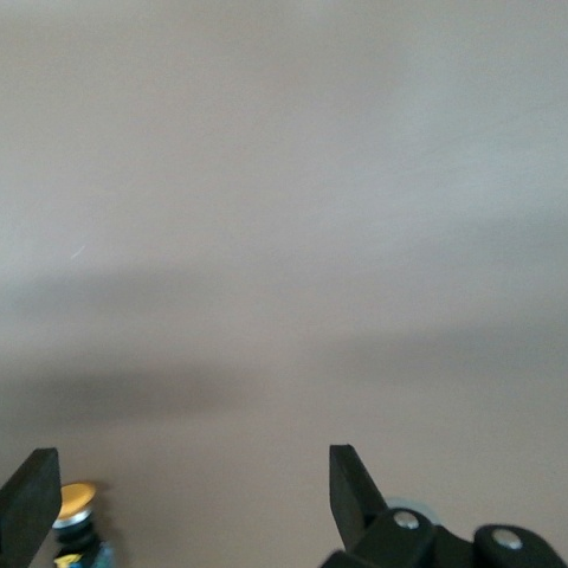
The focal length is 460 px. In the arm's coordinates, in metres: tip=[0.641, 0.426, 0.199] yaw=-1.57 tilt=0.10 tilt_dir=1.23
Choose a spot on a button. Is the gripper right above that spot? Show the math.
Button: pixel (77, 521)
Where the gripper would land: (231, 342)
Error right in the picture ≈ -0.114 m
Error up in the picture ≈ -0.127 m
Picture right, in the arm's axes = (cos(yaw), sin(yaw)) = (cos(-1.57), sin(-1.57)) = (0.001, -1.000)
Picture up, in the arm's axes = (-sin(yaw), cos(yaw)) = (1.000, 0.001)
Move = error right × picture right + error up × picture up = -0.114 × (0.001, -1.000) + (-0.127) × (1.000, 0.001) = (-0.127, 0.114) m
Goal = tip + move = (0.641, 0.426) + (-0.127, 0.114) = (0.514, 0.540) m
Distance to move = √((-0.127)² + 0.114²) = 0.171 m
Lined up (within 0.02 m)? 0.171 ≥ 0.02, so no
